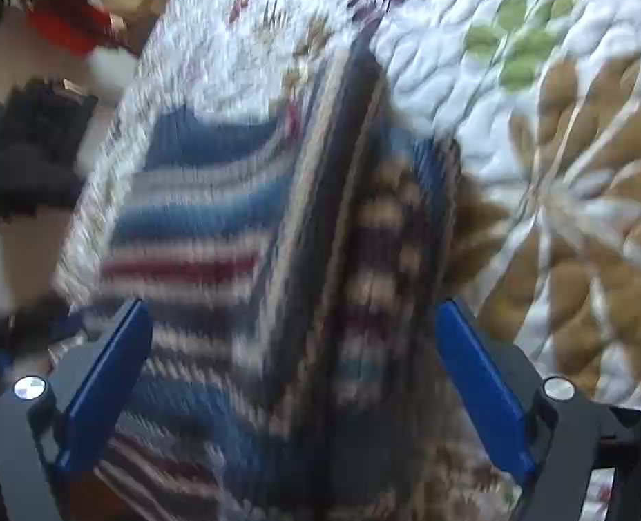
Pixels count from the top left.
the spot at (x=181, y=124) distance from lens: 263 mm
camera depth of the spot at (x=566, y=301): 133 mm
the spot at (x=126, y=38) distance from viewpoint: 1854 mm
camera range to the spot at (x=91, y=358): 89 mm
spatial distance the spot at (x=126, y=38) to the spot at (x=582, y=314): 2374 mm
